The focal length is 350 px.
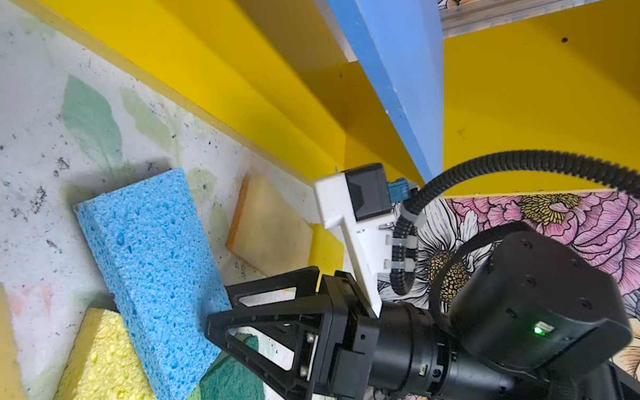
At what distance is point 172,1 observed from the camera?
23.5 centimetres

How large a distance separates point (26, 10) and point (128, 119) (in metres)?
0.066

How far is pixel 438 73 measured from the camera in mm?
429

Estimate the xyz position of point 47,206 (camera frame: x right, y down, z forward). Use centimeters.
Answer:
(-13.7, 0.3, 16.6)

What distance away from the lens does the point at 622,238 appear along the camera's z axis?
2.167 ft

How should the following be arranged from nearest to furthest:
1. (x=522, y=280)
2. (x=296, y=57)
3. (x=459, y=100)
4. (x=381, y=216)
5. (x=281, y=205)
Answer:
(x=522, y=280) < (x=381, y=216) < (x=281, y=205) < (x=296, y=57) < (x=459, y=100)

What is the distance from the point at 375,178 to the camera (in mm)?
222

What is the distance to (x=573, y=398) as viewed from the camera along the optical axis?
21.0 cm

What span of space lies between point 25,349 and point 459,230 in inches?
29.41

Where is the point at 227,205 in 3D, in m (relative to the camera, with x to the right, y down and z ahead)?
(-0.079, 0.005, 0.295)

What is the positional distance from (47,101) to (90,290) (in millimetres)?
94

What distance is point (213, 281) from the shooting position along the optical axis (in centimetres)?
24.0

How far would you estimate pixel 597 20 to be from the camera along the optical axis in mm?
438

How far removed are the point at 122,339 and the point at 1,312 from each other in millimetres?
64

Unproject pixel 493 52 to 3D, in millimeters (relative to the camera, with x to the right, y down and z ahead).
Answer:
(212, -168, 478)

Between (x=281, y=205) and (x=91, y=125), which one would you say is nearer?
(x=91, y=125)

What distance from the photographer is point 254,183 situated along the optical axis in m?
0.312

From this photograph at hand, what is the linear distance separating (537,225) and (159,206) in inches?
28.24

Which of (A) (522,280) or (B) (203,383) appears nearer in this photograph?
(A) (522,280)

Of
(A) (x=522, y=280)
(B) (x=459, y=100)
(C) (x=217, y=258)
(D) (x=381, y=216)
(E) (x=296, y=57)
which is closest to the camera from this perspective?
(A) (x=522, y=280)

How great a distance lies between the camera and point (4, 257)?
0.483ft

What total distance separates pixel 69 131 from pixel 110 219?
4.9cm

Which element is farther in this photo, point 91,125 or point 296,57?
point 296,57
